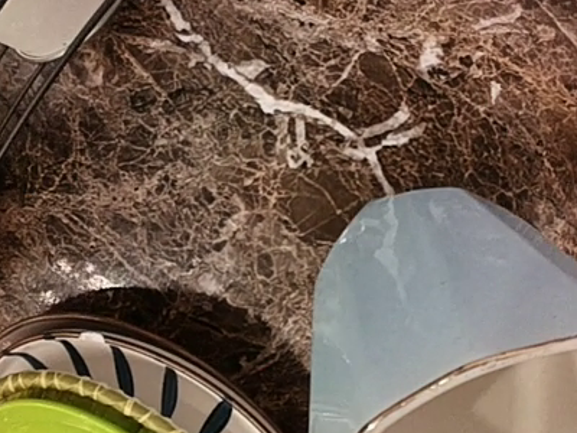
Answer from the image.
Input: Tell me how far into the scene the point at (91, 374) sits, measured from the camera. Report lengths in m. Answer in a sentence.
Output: From where the picture was taken, the point at (91, 374) is about 0.208 metres away.
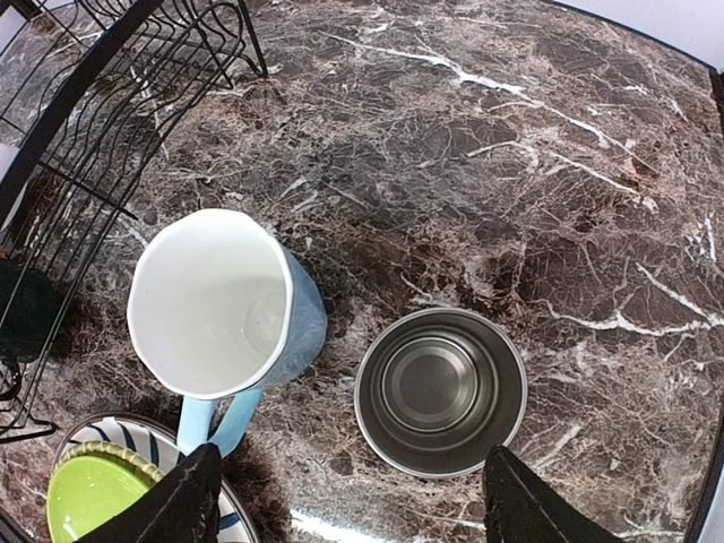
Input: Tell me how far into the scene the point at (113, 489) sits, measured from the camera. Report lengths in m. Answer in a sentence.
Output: From where the picture was taken, the point at (113, 489) is about 0.202 metres away.
